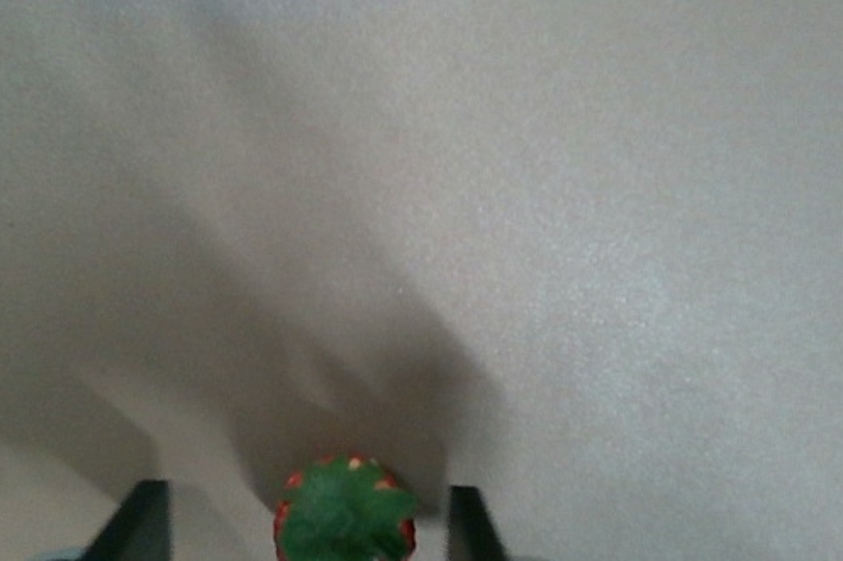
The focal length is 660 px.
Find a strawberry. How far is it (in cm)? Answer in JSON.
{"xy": [345, 526], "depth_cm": 14.9}
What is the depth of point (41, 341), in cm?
15.2
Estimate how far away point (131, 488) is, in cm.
16.0
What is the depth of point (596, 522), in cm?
16.0
